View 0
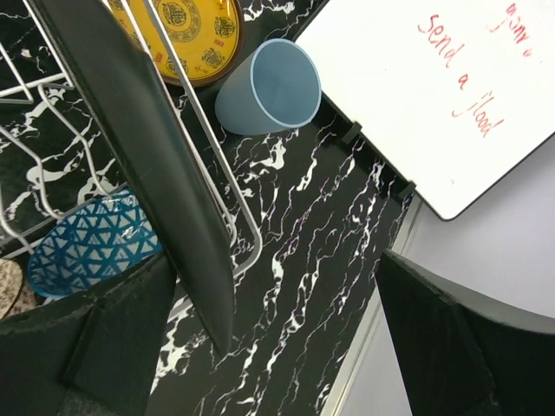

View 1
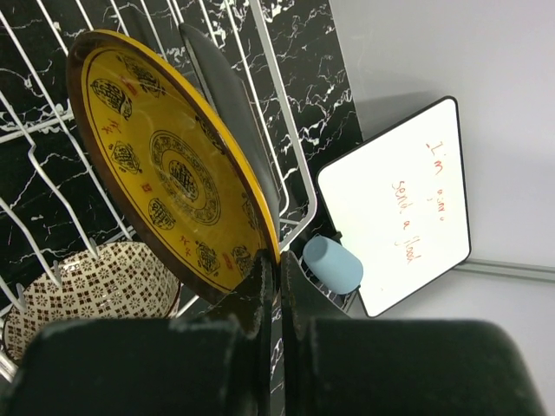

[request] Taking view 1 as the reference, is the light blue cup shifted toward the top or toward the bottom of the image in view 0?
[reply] Toward the top
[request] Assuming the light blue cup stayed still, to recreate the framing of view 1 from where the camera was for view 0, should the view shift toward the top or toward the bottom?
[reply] Toward the top
